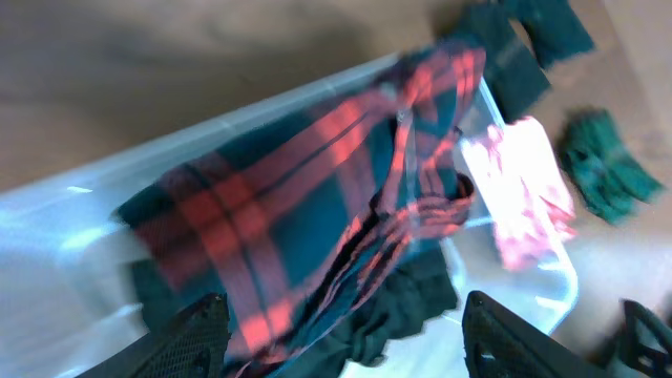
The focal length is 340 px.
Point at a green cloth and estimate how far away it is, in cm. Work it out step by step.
Position in the image: (610, 177)
Opposite edges: (570, 122), (633, 208)
Span in the image = sqrt((633 - 570)**2 + (208 - 122)**2) = 107 px
True span ~ 17.6 cm
Distance from the camera = focal length * true span / span in the image = 340 * 17.6 / 107 = 55.9 cm
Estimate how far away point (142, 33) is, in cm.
32.5
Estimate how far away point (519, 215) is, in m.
0.456
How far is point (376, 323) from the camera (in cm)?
30.8
